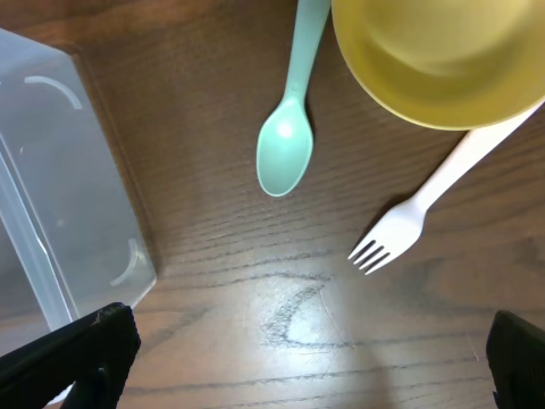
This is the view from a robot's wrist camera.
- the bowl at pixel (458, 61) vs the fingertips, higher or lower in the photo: Higher.
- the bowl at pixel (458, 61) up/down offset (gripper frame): Up by 58 millimetres.
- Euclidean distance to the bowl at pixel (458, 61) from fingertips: 183 millimetres.
